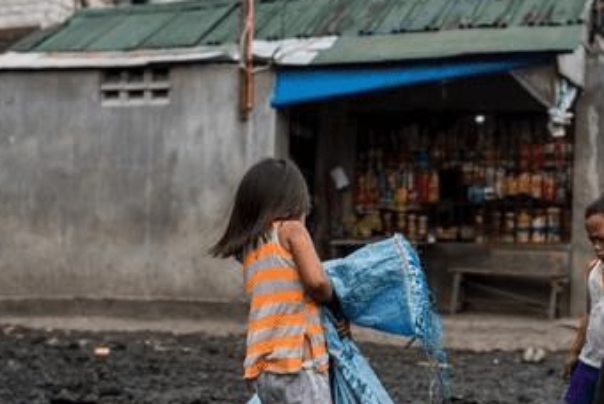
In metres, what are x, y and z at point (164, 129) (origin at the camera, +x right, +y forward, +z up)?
(-1.63, 11.01, 0.86)

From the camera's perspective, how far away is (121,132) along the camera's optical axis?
1126 cm

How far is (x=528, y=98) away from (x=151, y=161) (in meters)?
4.67

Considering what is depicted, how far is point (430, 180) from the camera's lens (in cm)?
1175

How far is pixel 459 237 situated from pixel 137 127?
4323 mm

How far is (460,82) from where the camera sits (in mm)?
10768

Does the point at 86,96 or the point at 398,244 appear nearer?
the point at 398,244

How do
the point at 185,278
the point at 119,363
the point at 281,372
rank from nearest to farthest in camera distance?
the point at 281,372 → the point at 119,363 → the point at 185,278

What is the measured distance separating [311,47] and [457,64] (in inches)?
78.3

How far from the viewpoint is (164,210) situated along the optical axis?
1096 cm

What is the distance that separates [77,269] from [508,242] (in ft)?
17.8

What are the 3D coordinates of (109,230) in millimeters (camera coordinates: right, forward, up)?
(-2348, 11258, -361)

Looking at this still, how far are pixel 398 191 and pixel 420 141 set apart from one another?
0.72m

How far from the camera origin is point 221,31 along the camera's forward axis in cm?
1138

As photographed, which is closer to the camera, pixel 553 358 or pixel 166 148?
pixel 553 358

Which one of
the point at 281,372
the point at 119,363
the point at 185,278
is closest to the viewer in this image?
the point at 281,372

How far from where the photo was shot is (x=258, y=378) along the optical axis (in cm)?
298

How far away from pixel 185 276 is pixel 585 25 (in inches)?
212

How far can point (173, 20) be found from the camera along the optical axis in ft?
40.2

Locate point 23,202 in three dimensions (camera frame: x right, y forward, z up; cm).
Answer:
(-350, 1176, -2)

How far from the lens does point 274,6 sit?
1193cm

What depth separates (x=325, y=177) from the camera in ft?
39.9

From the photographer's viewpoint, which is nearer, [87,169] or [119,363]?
[119,363]
